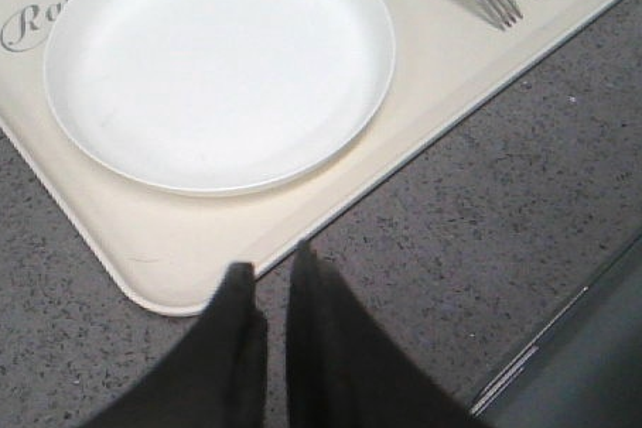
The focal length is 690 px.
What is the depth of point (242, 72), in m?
0.37
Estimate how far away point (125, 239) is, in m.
0.32
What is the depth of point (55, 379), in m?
0.29
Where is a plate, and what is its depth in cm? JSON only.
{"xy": [218, 62], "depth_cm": 37.9}
